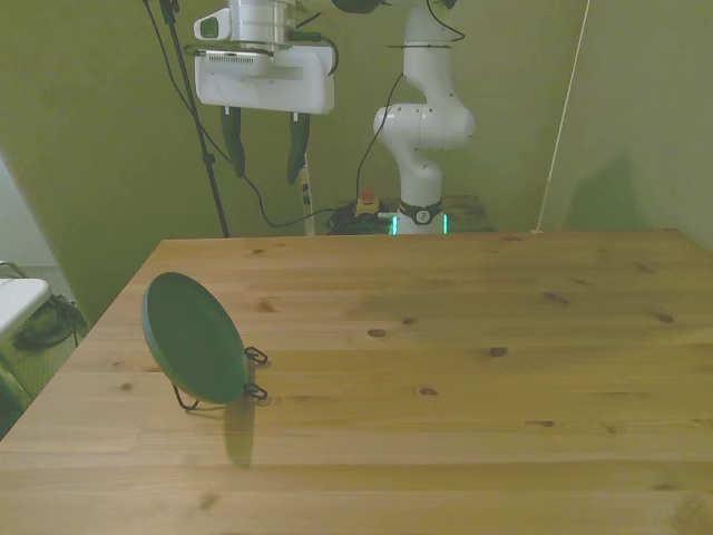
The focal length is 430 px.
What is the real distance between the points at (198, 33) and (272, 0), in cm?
11.4
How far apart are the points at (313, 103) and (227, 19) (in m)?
0.141
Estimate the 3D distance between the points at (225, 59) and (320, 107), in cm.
14.9
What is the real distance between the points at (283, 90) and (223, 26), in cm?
10.2
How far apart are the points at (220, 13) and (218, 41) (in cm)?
3.4
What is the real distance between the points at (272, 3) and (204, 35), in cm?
10.5
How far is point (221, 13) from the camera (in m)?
0.532
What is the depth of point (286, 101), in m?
0.564
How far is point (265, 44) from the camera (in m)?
0.542
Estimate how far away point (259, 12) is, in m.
0.514
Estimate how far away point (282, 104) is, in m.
0.568
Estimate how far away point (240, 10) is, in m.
0.516
